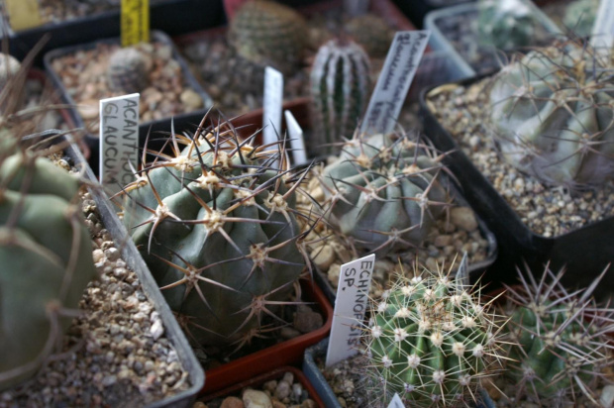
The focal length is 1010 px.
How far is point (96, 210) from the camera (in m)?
0.314
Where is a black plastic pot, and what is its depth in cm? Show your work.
Location: (145, 126)
Edges: (51, 80), (210, 106)
Size in pixels = sqrt((210 - 51)**2 + (106 - 80)**2) = 161 px
Real size ~ 7.0 cm
Distance = focal length * real size / size in pixels = 1010 * 7.0 / 161 = 43.9 cm
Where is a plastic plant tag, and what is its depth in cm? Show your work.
Location: (350, 309)
Edges: (337, 361), (361, 257)
Size in pixels = sqrt((361 - 337)**2 + (361 - 257)**2) = 107 px
Real size ~ 3.6 cm
Distance = focal length * real size / size in pixels = 1010 * 3.6 / 107 = 34.0 cm
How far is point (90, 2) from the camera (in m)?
0.515
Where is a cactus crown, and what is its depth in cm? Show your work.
Location: (219, 232)
Edges: (203, 119), (243, 343)
Size in pixels = sqrt((243 - 203)**2 + (343 - 119)**2) = 228 px
Real size ~ 7.1 cm
Distance = focal length * real size / size in pixels = 1010 * 7.1 / 228 = 31.5 cm
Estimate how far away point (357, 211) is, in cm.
36.9
